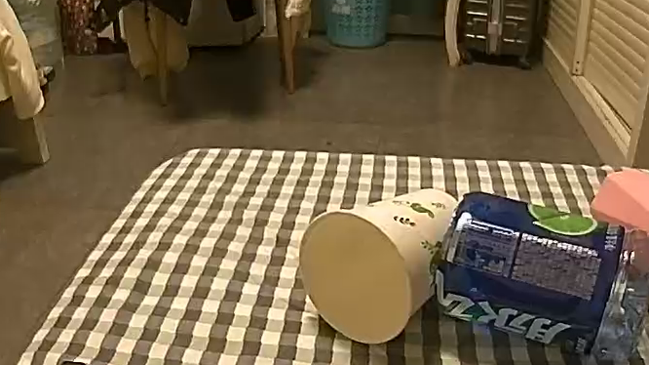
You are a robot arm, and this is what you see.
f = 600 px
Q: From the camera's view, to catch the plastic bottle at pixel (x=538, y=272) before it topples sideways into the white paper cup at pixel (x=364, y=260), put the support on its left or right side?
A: Left
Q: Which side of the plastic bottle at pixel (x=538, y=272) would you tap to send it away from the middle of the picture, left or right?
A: Left
